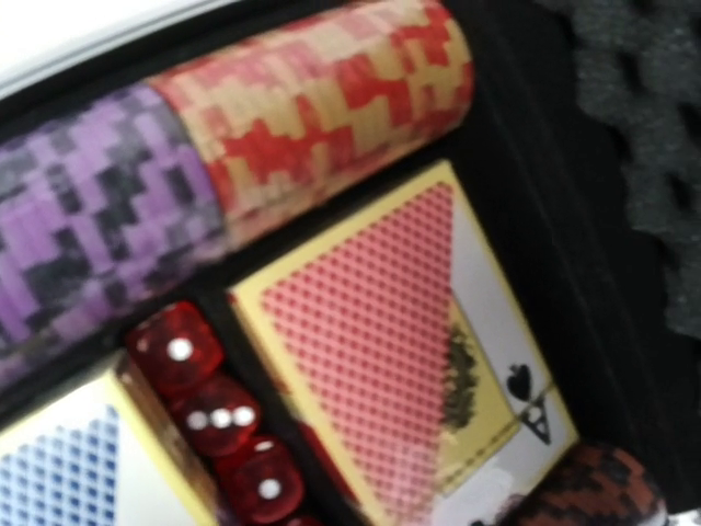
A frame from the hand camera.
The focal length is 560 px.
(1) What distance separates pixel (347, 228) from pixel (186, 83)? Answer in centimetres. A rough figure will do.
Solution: Approx. 5 cm
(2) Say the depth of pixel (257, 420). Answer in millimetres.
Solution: Approx. 117 mm
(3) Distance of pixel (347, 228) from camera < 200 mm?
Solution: Yes
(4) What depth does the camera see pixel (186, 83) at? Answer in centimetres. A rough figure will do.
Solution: Approx. 10 cm
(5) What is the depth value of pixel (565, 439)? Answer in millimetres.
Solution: Approx. 150 mm
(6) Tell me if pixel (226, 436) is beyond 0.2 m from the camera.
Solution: No
